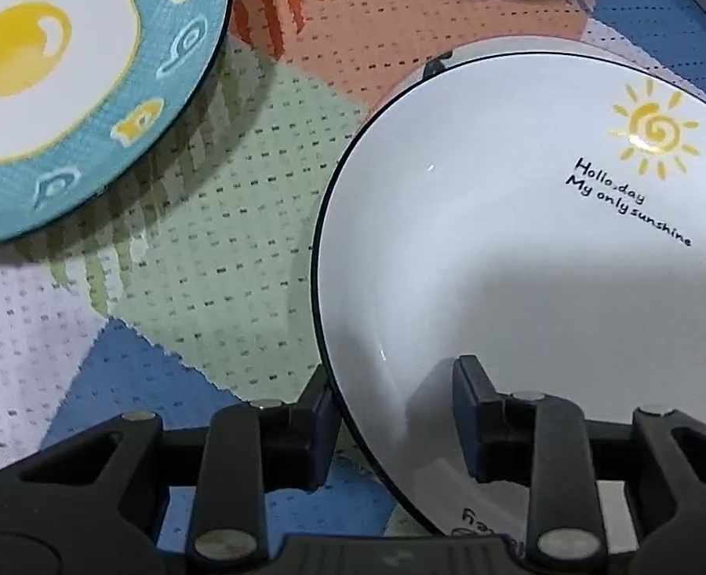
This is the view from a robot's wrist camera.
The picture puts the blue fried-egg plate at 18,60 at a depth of 8 inches.
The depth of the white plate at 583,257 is 8 inches.
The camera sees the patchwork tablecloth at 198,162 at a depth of 9 inches.
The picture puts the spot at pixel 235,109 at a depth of 9 inches.
